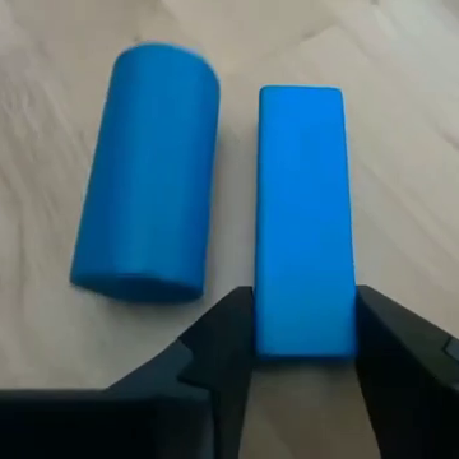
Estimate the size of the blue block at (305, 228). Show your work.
Real span ≈ 6.3 cm
Opposite edges: (305, 87), (305, 356)
Span in the image = 356 − 87 = 269 px
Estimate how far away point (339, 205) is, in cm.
9.2
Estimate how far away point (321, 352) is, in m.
0.083
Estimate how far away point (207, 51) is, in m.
0.113
